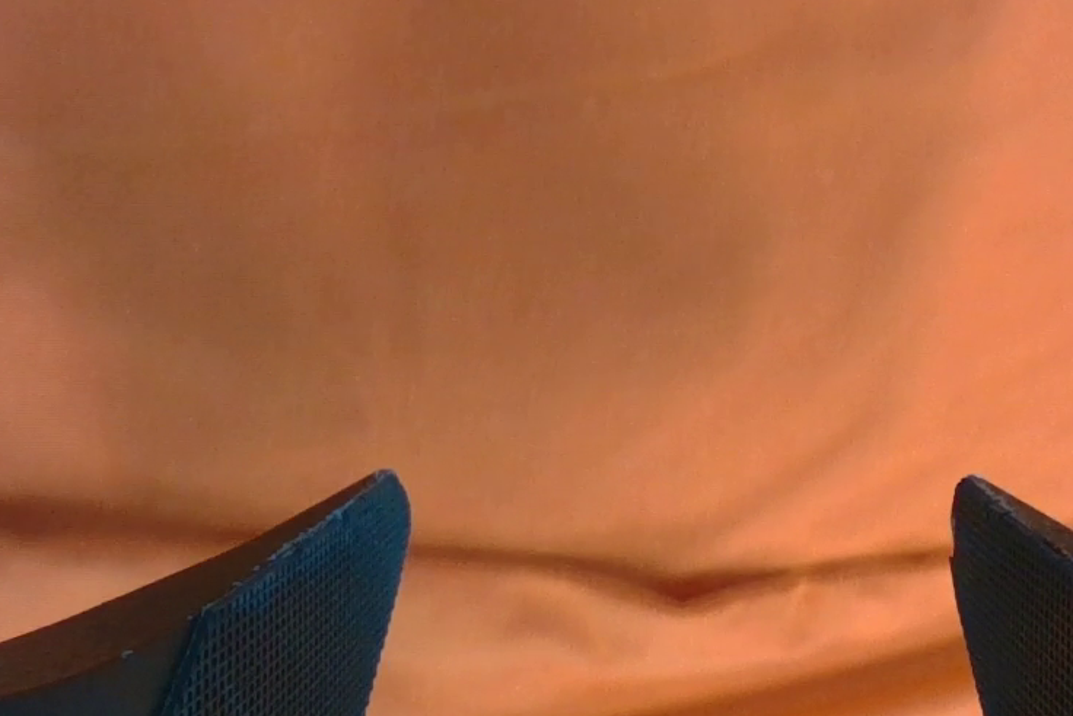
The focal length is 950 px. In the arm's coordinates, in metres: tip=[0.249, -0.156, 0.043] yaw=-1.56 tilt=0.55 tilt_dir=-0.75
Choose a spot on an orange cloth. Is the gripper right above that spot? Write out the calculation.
Orange cloth: pixel (690, 191)
Going straight down, the gripper lands at: (604, 397)
Offset right in the picture ≈ 0.016 m
Offset up in the picture ≈ 0.038 m
Picture right, in the arm's axes = (cos(yaw), sin(yaw)) = (cos(-1.56), sin(-1.56)) = (0.011, -1.000)
Picture up, in the arm's axes = (-sin(yaw), cos(yaw)) = (1.000, 0.011)
Move = offset right × picture right + offset up × picture up = 0.016 × (0.011, -1.000) + 0.038 × (1.000, 0.011) = (0.038, -0.016) m
Target = tip + move = (0.249, -0.156) + (0.038, -0.016) = (0.287, -0.172) m
Distance to move = √(0.038² + (-0.016)²) = 0.041 m
Lined up (within 0.02 m)? 0.041 ≥ 0.02, so no
